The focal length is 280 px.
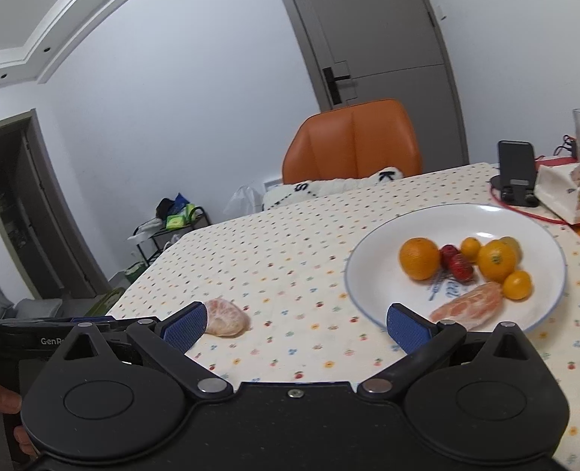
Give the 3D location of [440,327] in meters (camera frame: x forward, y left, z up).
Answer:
(0.085, -0.053, -0.033)

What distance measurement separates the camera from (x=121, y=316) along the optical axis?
0.384m

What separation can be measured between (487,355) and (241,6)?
2005 millimetres

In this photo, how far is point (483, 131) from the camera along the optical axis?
46.85 inches

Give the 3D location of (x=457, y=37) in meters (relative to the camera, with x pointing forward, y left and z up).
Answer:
(1.036, -0.901, 1.078)

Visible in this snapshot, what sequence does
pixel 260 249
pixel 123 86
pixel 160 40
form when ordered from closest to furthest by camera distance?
pixel 260 249, pixel 160 40, pixel 123 86

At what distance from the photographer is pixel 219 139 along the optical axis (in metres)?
1.789

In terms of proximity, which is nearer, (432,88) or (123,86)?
(432,88)

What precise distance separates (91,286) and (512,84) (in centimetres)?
365.1

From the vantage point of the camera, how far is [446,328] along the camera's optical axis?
81 mm

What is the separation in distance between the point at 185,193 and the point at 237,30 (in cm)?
123.1

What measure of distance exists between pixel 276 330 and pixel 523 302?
0.756 feet

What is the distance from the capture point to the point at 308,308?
281 mm

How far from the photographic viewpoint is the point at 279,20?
1.362 meters

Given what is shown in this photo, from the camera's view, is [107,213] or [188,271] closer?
[188,271]

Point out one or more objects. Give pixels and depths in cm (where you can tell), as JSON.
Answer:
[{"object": "tissue pack", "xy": [560, 192]}, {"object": "white plate", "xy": [382, 245], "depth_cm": 28.8}, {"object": "phone stand", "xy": [515, 169], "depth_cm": 31.1}, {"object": "loose pomelo segment", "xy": [227, 316], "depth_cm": 28.4}]

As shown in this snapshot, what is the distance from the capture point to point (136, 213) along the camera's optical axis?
7.130ft

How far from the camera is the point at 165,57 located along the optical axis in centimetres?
154.6
